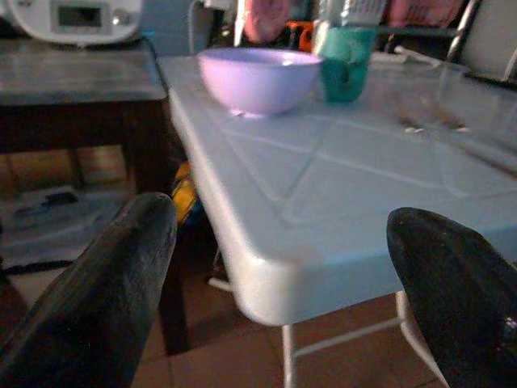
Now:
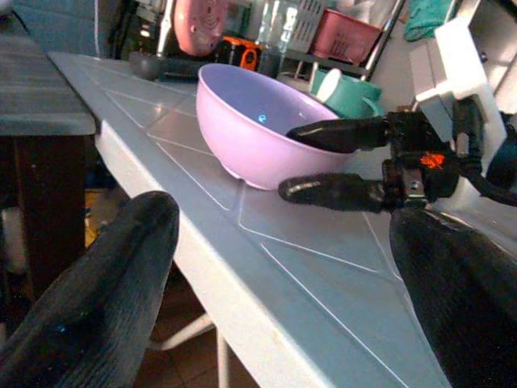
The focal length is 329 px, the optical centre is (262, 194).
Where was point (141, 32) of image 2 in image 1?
[223, 33]
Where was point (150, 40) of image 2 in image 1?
[229, 37]
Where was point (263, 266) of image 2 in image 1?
[217, 143]
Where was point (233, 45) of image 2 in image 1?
[292, 28]
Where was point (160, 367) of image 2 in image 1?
hidden
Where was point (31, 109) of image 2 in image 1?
[130, 86]
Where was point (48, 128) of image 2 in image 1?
[138, 96]
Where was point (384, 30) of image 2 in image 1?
out of view
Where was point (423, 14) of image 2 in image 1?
out of view
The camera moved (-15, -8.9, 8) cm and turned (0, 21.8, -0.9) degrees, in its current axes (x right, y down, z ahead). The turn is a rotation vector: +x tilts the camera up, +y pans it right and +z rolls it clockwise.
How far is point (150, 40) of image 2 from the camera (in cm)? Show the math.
Same point in image 1: (229, 37)
Lens distortion: small
Without the rotation = (229, 37) rotated by (0, -21.8, 0.9) degrees = (94, 16)
Disparity in x = 94 - 150 = -56 px
Pixels from centre = 94 - 262 = -168 px
Depth = (focal length × move right - pixels from centre × move ahead) / disparity = (329 × (-15) - (-168) × 8) / (-56) = (-4935 - (-1344)) / (-56) = -3591 / (-56) = 64.1 cm
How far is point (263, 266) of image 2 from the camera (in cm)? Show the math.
Same point in image 1: (217, 143)
Lens distortion: small
Without the rotation = (217, 143) rotated by (0, -21.8, 0.9) degrees = (76, 134)
Disparity in x = 76 - 263 = -187 px
Pixels from centre = 76 - 262 = -186 px
Depth = (focal length × move right - pixels from centre × move ahead) / disparity = (329 × (-15) - (-186) × 8) / (-187) = (-4935 - (-1488)) / (-187) = -3447 / (-187) = 18.4 cm
